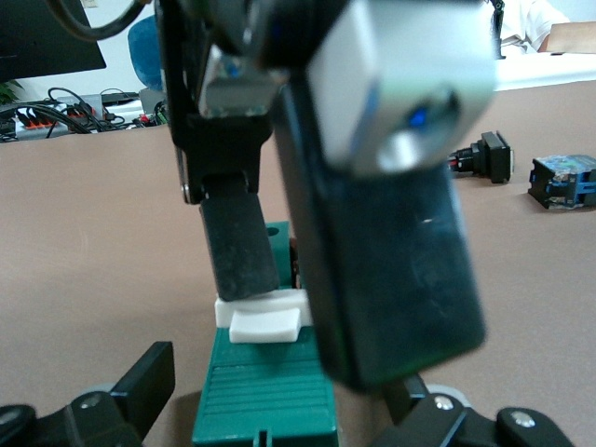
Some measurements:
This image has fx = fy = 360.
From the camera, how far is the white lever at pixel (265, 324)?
129 millimetres
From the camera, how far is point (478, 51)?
57 millimetres
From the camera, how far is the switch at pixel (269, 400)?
114 millimetres
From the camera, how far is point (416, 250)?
70 millimetres
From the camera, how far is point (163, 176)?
415 millimetres
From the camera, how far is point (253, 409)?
112 millimetres
